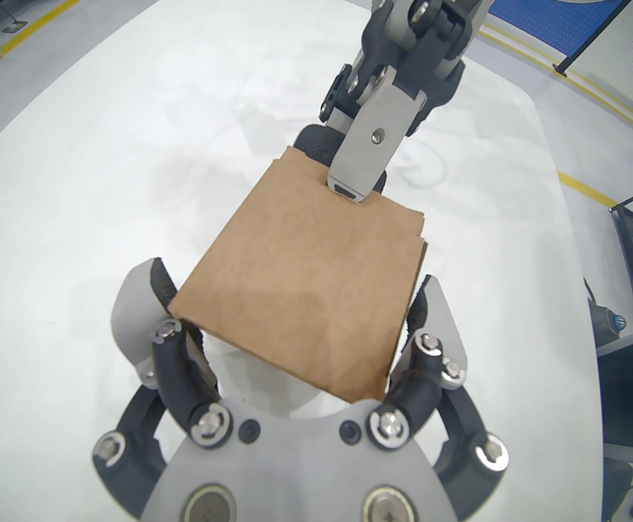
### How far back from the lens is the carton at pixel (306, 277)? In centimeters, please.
9 cm

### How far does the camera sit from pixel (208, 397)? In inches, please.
3 in

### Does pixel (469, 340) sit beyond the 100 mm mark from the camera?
yes

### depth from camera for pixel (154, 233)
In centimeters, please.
17 cm

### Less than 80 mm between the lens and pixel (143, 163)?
no

